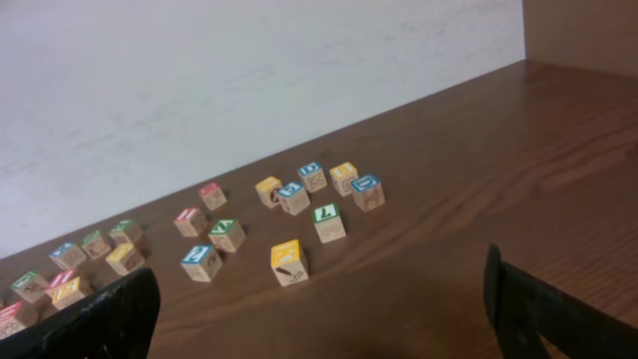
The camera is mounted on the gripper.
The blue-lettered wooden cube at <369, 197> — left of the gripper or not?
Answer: No.
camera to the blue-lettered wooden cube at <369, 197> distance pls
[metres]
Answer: 0.391 m.
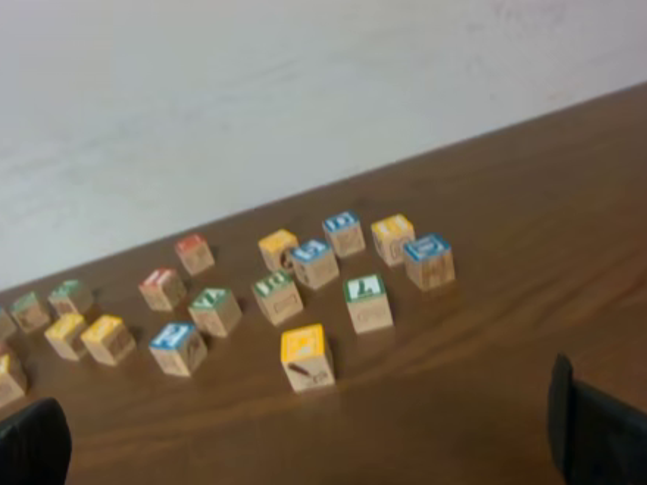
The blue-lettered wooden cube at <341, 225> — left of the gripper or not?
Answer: No.
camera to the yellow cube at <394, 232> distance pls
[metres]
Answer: 0.423 m.
